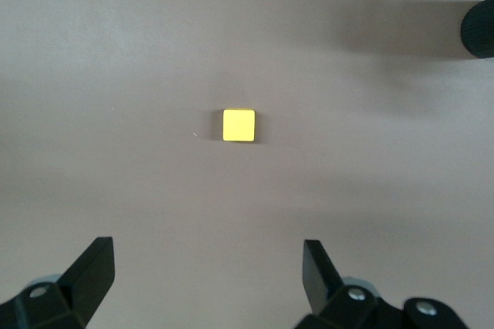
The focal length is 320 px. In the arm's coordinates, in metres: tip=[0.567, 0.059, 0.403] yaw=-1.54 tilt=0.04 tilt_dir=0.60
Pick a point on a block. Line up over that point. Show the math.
Block: at (239, 120)
Where the gripper would land: (229, 145)
Offset right in the image ≈ 0.017 m
Offset up in the image ≈ 0.046 m
Image right, in the arm's axes = (cos(yaw), sin(yaw)) = (cos(-1.54), sin(-1.54)) = (0.031, -1.000)
Image up, in the arm's axes = (-sin(yaw), cos(yaw)) = (1.000, 0.031)
Move = offset right × image right + offset up × image up = 0.017 × (0.031, -1.000) + 0.046 × (1.000, 0.031) = (0.047, -0.016) m
Target = tip + move = (0.567, 0.059) + (0.047, -0.016) = (0.614, 0.043) m
Length of the move = √(0.047² + (-0.016)²) = 0.050 m
Lined up before moving (within 0.02 m)? 0.050 ≥ 0.02, so no
